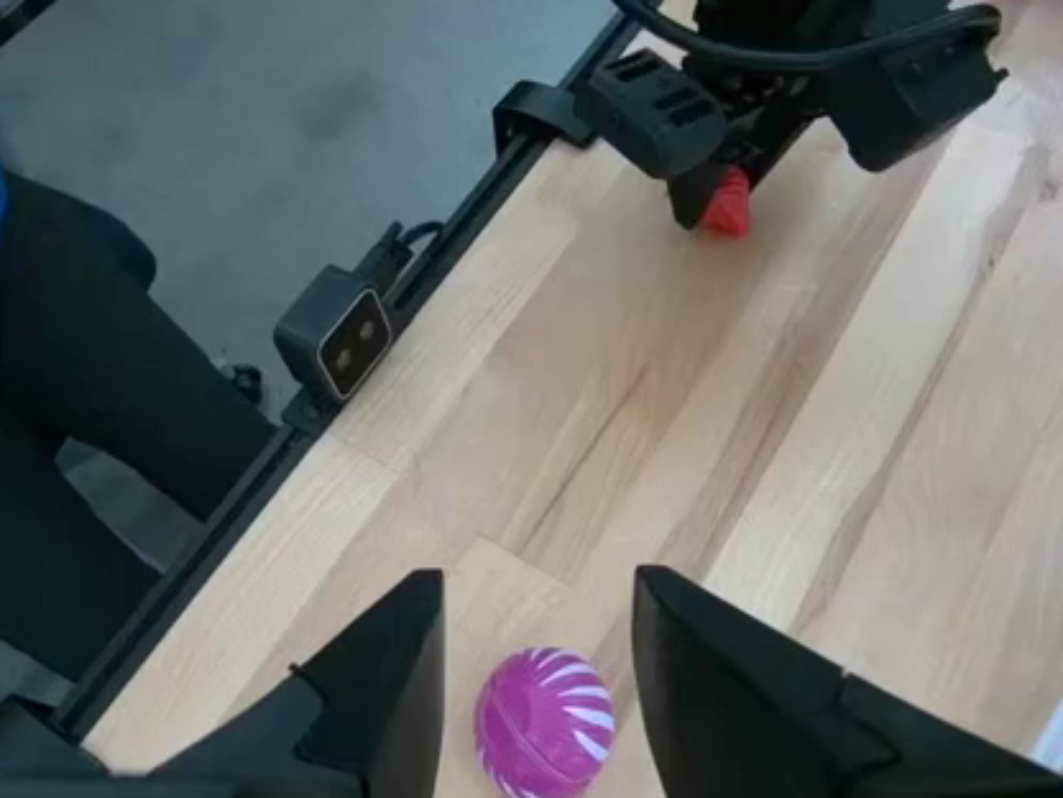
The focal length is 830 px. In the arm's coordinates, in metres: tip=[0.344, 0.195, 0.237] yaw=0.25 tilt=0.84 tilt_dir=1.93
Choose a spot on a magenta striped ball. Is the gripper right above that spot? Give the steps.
Magenta striped ball: at (545, 714)
Spot straight below the gripper: (550, 775)
Gap right in the image ≈ 0.000 m
Gap up in the image ≈ 0.019 m
Image right, in the arm's axes = (cos(yaw), sin(yaw)) = (cos(0.25), sin(0.25)) = (0.969, 0.247)
Image up, in the arm's axes = (-sin(yaw), cos(yaw)) = (-0.247, 0.969)
Move = gap right * image right + gap up * image up = 0.000 * (0.969, 0.247) + 0.019 * (-0.247, 0.969) = (-0.005, 0.018) m
New position = tip + move = (0.344, 0.195) + (-0.005, 0.018) = (0.339, 0.213) m
Length of the move = sqrt((-0.005)^2 + 0.018^2) = 0.019 m
Lined up (within 0.02 m)? 0.019 < 0.02, so yes
